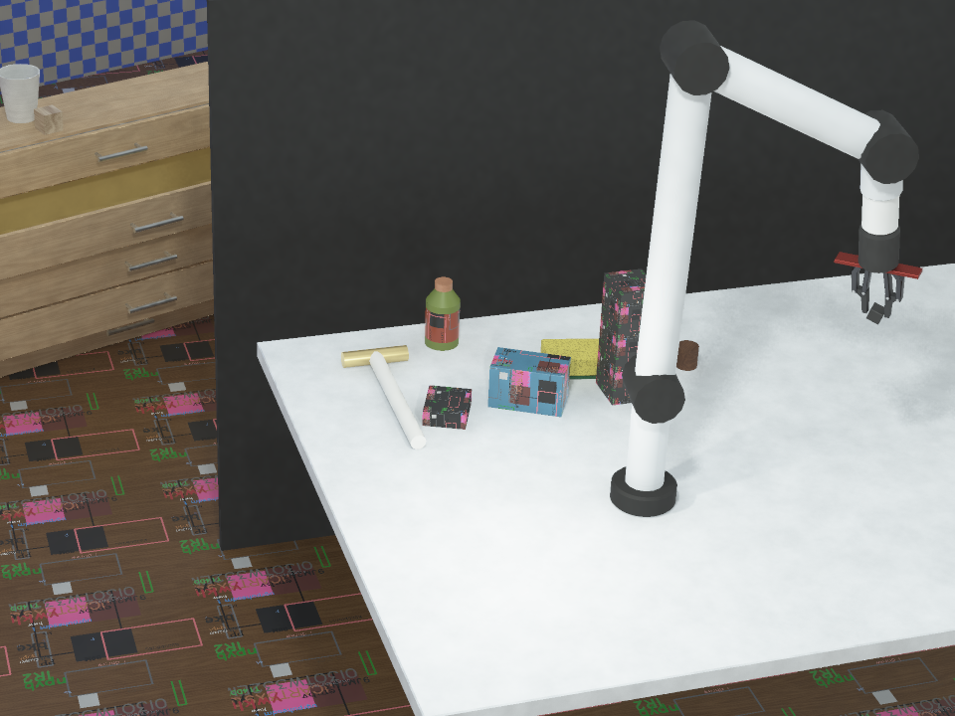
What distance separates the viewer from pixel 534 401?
3.411m

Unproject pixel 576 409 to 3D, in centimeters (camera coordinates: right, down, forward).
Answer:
(16.1, 8.3, 344.0)

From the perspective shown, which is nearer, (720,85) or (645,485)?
(720,85)

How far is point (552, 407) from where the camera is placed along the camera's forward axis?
134.24 inches

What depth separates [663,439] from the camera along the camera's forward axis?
3.136m

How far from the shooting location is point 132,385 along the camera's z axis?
4702 mm

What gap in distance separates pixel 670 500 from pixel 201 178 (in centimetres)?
201.9

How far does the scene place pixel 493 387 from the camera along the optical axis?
3414mm

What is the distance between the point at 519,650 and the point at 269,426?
1.290 metres

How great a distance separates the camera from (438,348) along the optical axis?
11.771ft

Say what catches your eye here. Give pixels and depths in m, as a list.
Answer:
- box (529, 382): 3.396 m

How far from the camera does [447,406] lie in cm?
337.6

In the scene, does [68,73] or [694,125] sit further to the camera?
[68,73]

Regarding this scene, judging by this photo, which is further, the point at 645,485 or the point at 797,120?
the point at 645,485

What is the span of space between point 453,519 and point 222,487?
3.440 feet

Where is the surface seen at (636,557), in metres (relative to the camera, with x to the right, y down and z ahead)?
(0.231, 0.290, 3.083)

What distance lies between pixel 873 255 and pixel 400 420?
80.3 centimetres

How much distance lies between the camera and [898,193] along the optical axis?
116.95 inches
